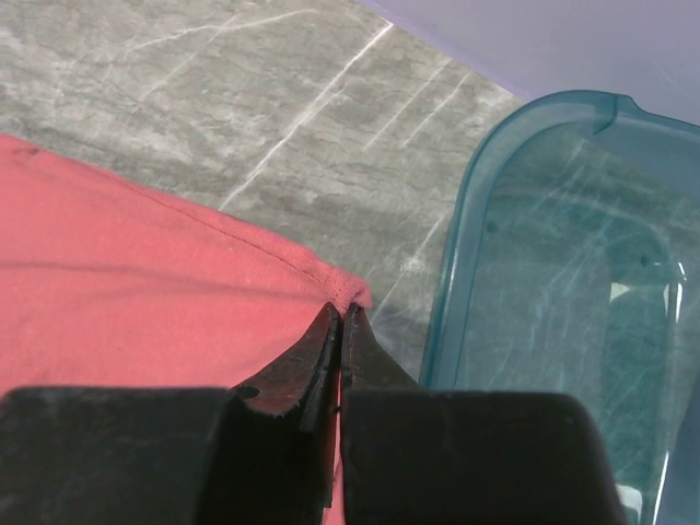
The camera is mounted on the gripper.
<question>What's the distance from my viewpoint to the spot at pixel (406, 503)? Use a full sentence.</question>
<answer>The camera is separated from the spot at pixel (406, 503) by 29mm.</answer>
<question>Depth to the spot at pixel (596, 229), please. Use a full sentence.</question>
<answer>The camera is separated from the spot at pixel (596, 229) by 314mm.</answer>
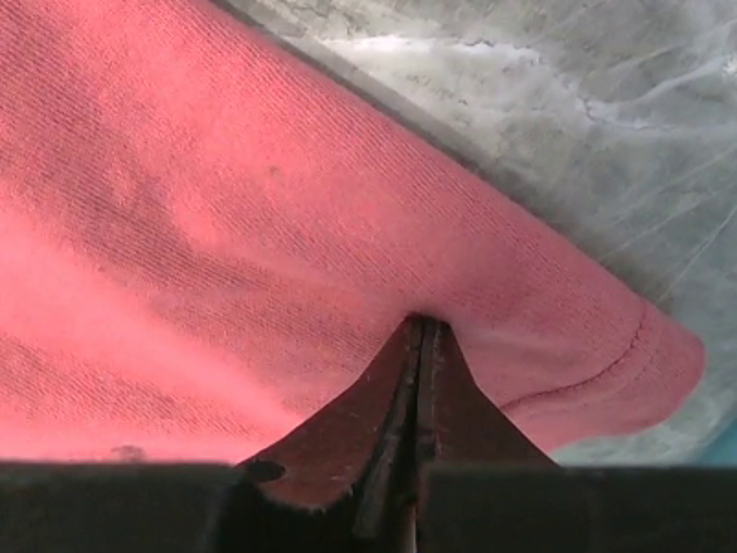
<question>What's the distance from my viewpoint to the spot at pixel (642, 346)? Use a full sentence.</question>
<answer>The camera is separated from the spot at pixel (642, 346) by 151mm.</answer>
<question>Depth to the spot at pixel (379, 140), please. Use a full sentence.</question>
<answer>The camera is separated from the spot at pixel (379, 140) by 119mm.</answer>
